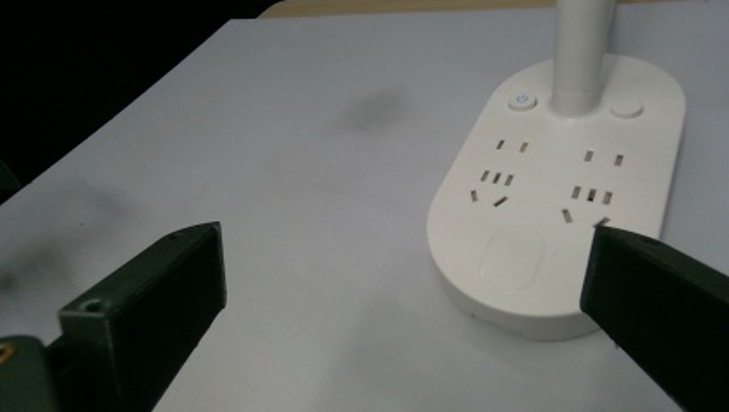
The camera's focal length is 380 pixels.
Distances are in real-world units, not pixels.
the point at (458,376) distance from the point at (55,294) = 0.338 metres
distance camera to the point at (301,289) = 0.230 metres
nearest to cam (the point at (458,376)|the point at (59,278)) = the point at (458,376)
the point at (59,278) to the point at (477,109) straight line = 0.382 metres
